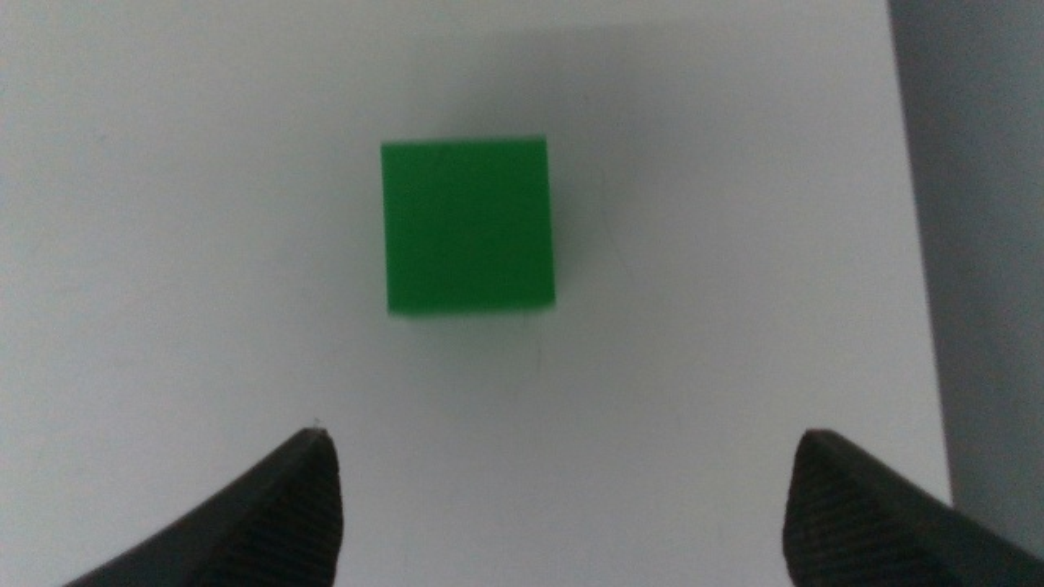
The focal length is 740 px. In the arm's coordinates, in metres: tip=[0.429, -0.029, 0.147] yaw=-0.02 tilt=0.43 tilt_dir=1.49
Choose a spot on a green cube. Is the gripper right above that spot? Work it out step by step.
Green cube: at (465, 186)
Spot straight below the gripper: (530, 412)
Error right in the picture: about -0.021 m
Error up in the picture: about 0.072 m
Picture right, in the arm's axes = (cos(yaw), sin(yaw)) = (cos(-0.02), sin(-0.02)) = (1.000, -0.020)
Picture up, in the arm's axes = (-sin(yaw), cos(yaw)) = (0.020, 1.000)
Move = error right * picture right + error up * picture up = -0.021 * (1.000, -0.020) + 0.072 * (0.020, 1.000) = (-0.020, 0.072) m
Target = tip + move = (0.429, -0.029) + (-0.020, 0.072) = (0.409, 0.043) m
Distance to move = sqrt((-0.020)^2 + 0.072^2) = 0.075 m
Lined up (within 0.02 m)? 0.075 >= 0.02, so no
